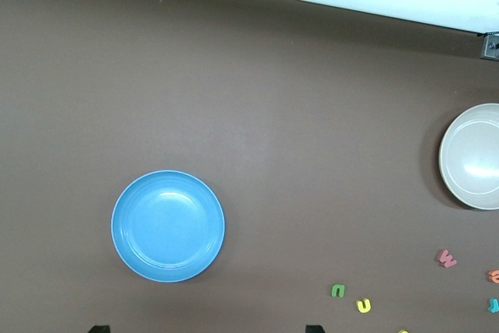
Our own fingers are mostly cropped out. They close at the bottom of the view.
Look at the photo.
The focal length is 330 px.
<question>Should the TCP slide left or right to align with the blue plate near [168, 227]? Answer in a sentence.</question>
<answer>For alignment with the blue plate near [168, 227], the direction of travel is left.</answer>
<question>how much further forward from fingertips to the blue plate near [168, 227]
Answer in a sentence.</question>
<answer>The along-axis distance from the fingertips to the blue plate near [168, 227] works out to 17.0 in.</answer>
